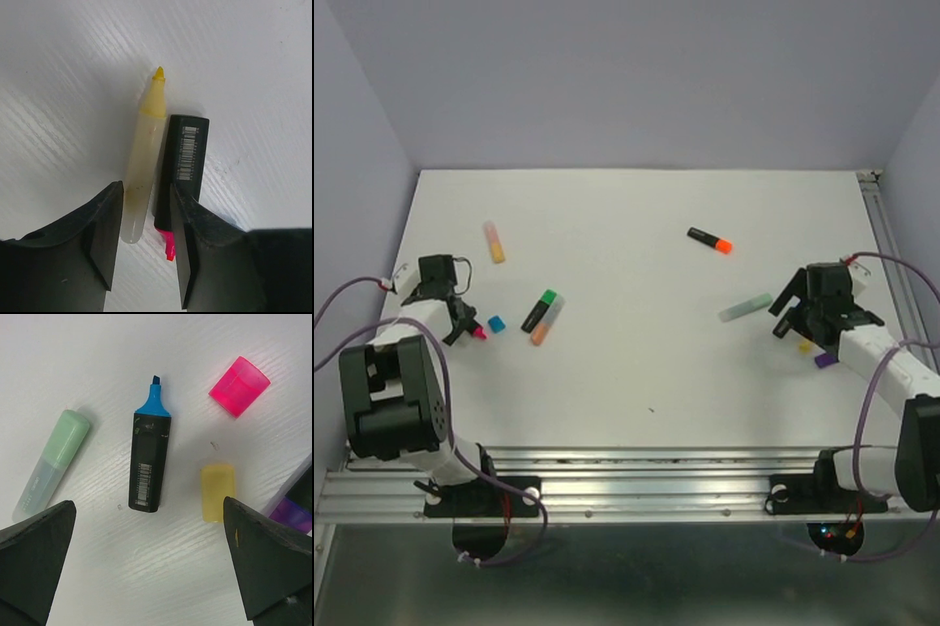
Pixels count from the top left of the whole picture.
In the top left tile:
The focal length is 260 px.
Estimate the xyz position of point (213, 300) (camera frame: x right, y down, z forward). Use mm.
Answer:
(13, 34, 59)

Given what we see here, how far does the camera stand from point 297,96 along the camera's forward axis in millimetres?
163

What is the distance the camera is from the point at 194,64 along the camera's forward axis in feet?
0.48

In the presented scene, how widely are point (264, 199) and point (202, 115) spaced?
7.8 centimetres

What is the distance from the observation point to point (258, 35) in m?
0.15

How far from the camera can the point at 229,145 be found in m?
0.17

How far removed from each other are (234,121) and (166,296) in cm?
13.9

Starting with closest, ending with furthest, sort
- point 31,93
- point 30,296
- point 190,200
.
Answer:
point 30,296
point 190,200
point 31,93

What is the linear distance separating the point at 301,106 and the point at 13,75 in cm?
17.4

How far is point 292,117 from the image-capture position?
0.546ft

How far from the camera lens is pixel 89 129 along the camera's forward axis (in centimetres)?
14.8

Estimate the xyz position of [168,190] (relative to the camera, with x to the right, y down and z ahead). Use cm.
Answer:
(0.8, 2.1, 15.3)

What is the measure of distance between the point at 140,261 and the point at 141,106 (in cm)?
10.8

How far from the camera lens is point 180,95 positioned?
0.15 m

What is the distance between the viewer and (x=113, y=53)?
0.458 feet

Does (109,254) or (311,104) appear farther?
(311,104)

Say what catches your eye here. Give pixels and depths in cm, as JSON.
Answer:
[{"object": "uncapped pale yellow highlighter", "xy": [141, 162], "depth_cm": 15.0}]

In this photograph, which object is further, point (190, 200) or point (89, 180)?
point (89, 180)
